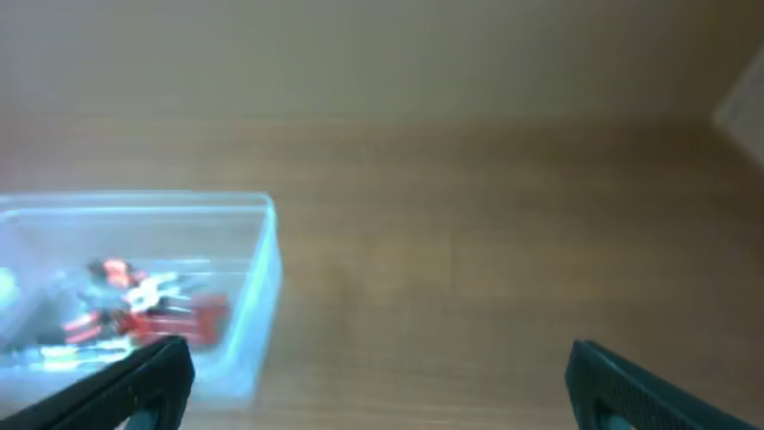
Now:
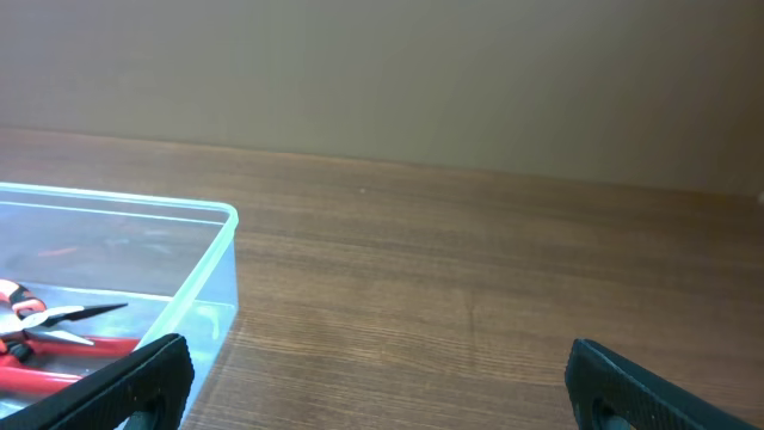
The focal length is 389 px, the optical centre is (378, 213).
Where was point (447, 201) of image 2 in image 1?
[435, 154]
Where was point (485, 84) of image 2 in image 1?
[464, 41]
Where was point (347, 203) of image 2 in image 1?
[351, 165]
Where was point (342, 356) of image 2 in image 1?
[359, 293]
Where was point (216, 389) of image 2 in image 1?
[277, 323]
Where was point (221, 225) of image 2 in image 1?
[262, 212]
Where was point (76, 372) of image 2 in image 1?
[182, 319]
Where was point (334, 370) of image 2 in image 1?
[355, 303]
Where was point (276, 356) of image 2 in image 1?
[313, 297]
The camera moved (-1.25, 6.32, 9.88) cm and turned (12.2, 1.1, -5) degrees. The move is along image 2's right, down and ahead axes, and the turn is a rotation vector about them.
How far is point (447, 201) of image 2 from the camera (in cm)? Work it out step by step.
In image 1: (435, 154)
Lens distortion: small
Without the rotation = (435, 154) rotated by (-12.2, -1.1, 5) degrees = (428, 242)
Disparity in y = 242 - 201 = 41 px
Pixels from centre = 242 - 213 = 29 px
Depth = (focal length * move down - pixels from centre * move ahead) / disparity = (389 * 6.32 - 29 * 9.88) / 41 = (2458.48 - 286.52) / 41 = 2171.96 / 41 = 53.0 cm
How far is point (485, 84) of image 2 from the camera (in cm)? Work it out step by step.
In image 1: (464, 41)
Lens distortion: small
Without the rotation = (464, 41) rotated by (-12.2, -1.1, 5) degrees = (461, 140)
Disparity in y = 140 - 84 = 56 px
Pixels from centre = 140 - 213 = -73 px
Depth = (focal length * move down - pixels from centre * move ahead) / disparity = (389 * 6.32 - (-73) * 9.88) / 56 = (2458.48 - (-721.24)) / 56 = 3179.72 / 56 = 56.8 cm
